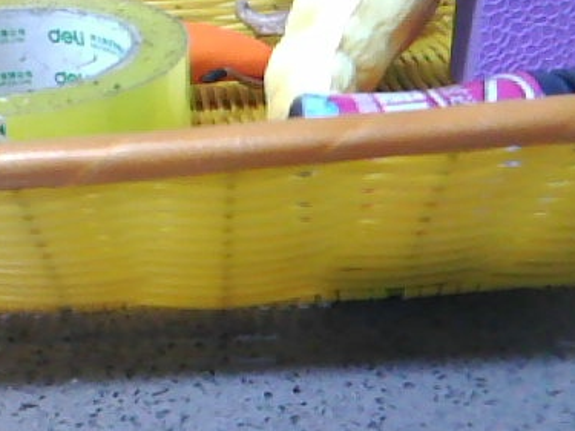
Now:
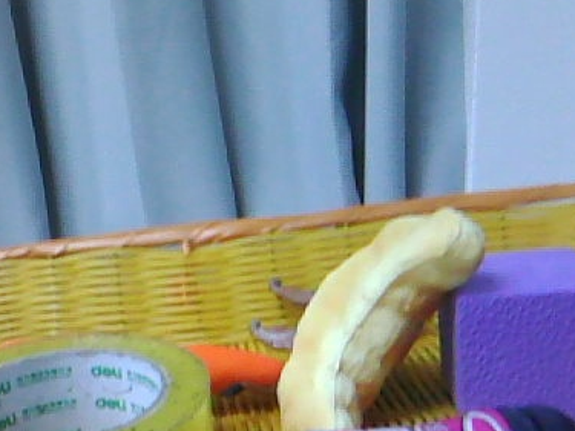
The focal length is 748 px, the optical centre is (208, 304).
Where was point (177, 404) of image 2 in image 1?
[148, 60]
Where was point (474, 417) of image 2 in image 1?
[498, 78]
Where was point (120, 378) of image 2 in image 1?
[82, 44]
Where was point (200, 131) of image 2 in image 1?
out of view
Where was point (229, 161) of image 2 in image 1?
out of view
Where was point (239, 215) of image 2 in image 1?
out of view
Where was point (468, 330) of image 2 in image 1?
[494, 3]
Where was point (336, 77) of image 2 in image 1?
out of view
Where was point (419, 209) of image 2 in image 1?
out of view
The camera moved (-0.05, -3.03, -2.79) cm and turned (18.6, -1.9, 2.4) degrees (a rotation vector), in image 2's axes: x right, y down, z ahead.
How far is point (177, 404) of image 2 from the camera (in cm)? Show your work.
Match in image 1: (148, 60)
Lens distortion: small
Without the rotation = (148, 60) rotated by (-18.6, 1.9, -2.4) degrees = (171, 313)
Shift in y = 313 - 404 = -91 px
Pixels from centre = 313 - 304 = 9 px
Depth = (focal length × move down - pixels from centre × move ahead) / shift = (748 × (-3.03) - 9 × (-2.79)) / (-91) = (-2266.44 - (-25.11)) / (-91) = -2241.33 / (-91) = 24.6 cm
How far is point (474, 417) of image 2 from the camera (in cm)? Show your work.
Match in image 1: (498, 78)
Lens distortion: small
Without the rotation = (498, 78) rotated by (-18.6, 1.9, -2.4) degrees = (509, 314)
Shift in y = 314 - 417 = -103 px
Pixels from centre = 314 - 304 = 10 px
Depth = (focal length × move down - pixels from centre × move ahead) / shift = (748 × (-3.03) - 10 × (-2.79)) / (-103) = (-2266.44 - (-27.9)) / (-103) = -2238.54 / (-103) = 21.7 cm
